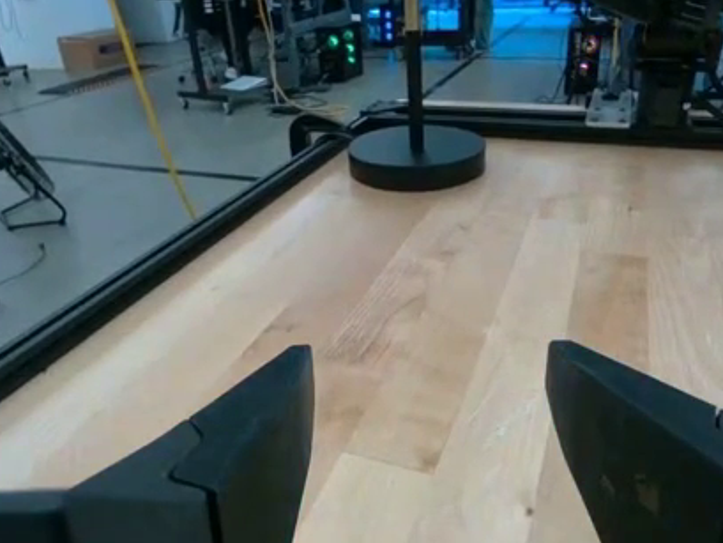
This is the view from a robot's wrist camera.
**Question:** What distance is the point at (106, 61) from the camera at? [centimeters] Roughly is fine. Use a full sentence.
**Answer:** Looking through the camera, the point at (106, 61) is about 535 centimeters away.

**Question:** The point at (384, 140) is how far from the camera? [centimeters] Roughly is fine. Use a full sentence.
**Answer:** Along the camera's viewing axis, the point at (384, 140) is 64 centimeters out.

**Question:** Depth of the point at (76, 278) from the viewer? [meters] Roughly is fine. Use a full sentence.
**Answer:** The point at (76, 278) sits 2.16 meters from the camera.

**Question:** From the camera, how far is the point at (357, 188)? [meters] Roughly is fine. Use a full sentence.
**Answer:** The point at (357, 188) appears at a camera distance of 0.59 meters.

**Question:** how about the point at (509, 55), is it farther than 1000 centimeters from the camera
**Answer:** no

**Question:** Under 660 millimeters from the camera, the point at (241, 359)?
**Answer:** yes

